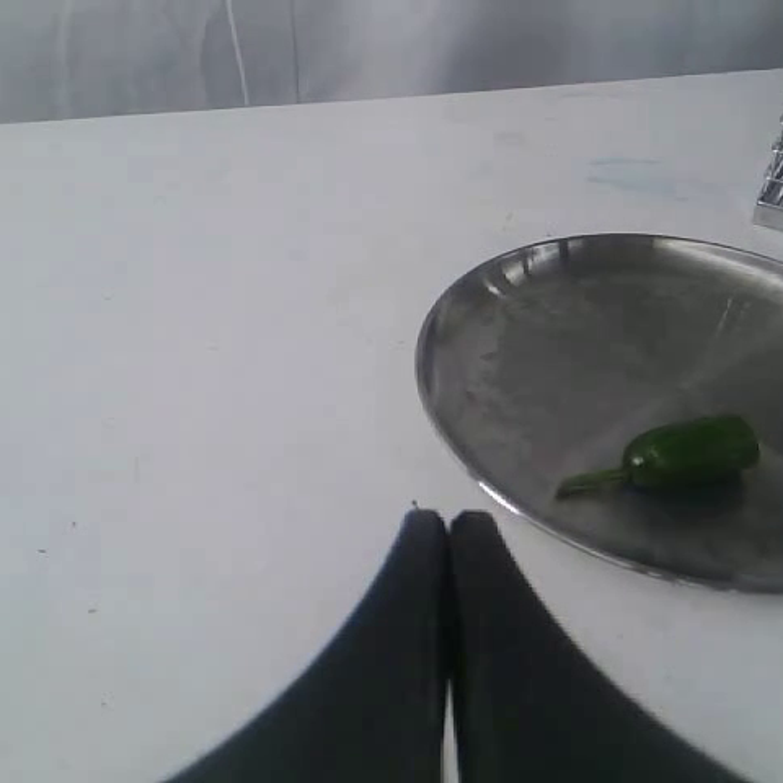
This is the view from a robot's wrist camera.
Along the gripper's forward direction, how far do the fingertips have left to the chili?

19.1 centimetres

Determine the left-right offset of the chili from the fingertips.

right by 9.9 centimetres

